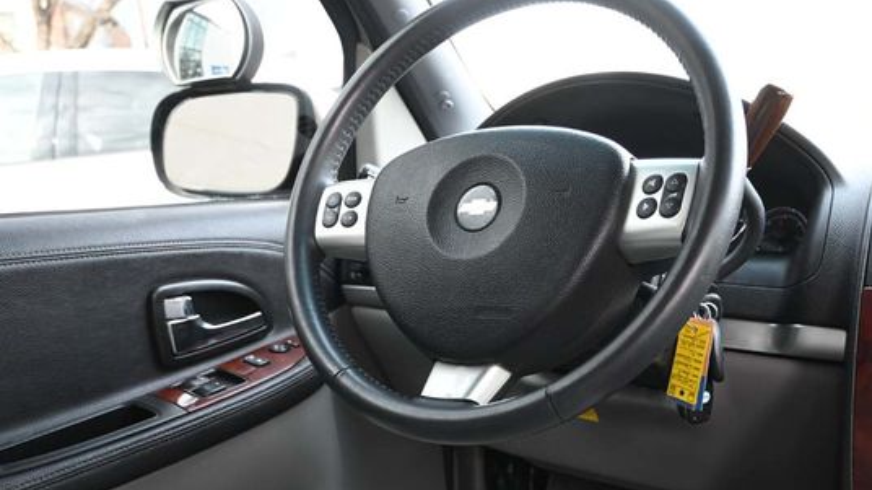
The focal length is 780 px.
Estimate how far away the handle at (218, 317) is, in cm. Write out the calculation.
Edges: (152, 331), (261, 299)
Actual size ≈ 12.0 cm
Size in pixels = √((261 - 152)² + (331 - 299)²) = 114 px
Distance = focal length · actual size / size in pixels = 780 · 12.0 / 114 = 82.1 cm
